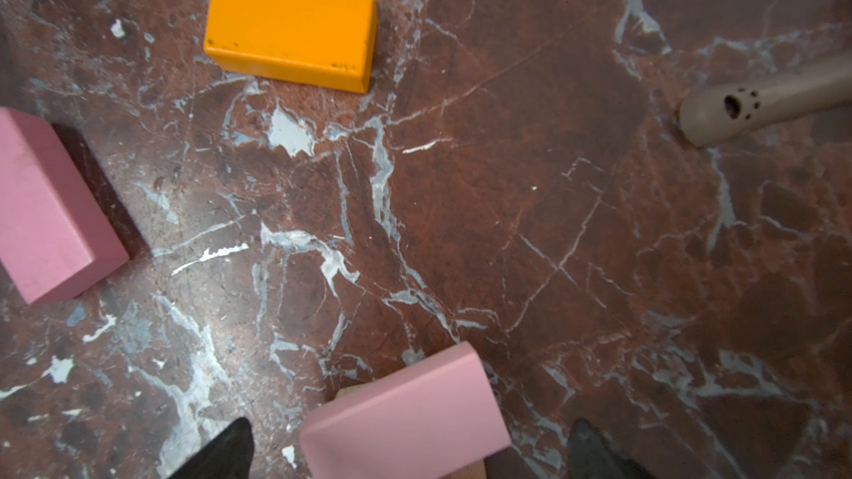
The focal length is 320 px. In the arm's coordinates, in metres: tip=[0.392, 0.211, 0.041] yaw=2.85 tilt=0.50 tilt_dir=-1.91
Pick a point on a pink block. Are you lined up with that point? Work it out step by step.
Pink block: at (33, 203)
Going straight down, the gripper lands at: (403, 422)
Gap right in the picture ~ -0.127 m
Gap up in the picture ~ 0.067 m
Picture right, in the arm's axes = (cos(yaw), sin(yaw)) = (cos(2.85), sin(2.85)) = (-0.958, 0.287)
Picture up, in the arm's axes = (-sin(yaw), cos(yaw)) = (-0.287, -0.958)
Move = gap right * picture right + gap up * picture up = -0.127 * (-0.958, 0.287) + 0.067 * (-0.287, -0.958) = (0.102, -0.101) m
Target = tip + move = (0.392, 0.211) + (0.102, -0.101) = (0.494, 0.110) m
Distance to move = sqrt(0.102**2 + (-0.101)**2) = 0.144 m
Lined up (within 0.02 m)? 0.144 >= 0.02, so no
